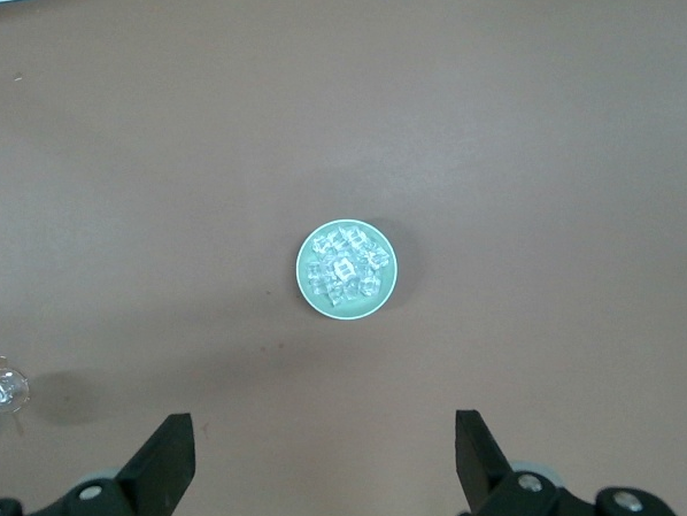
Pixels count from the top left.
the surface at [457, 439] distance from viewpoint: 0.152 m
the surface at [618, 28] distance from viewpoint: 0.597 m
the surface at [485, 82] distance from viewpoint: 0.609 m
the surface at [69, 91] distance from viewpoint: 0.626 m
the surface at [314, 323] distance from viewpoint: 0.647 m
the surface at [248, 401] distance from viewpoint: 0.660 m
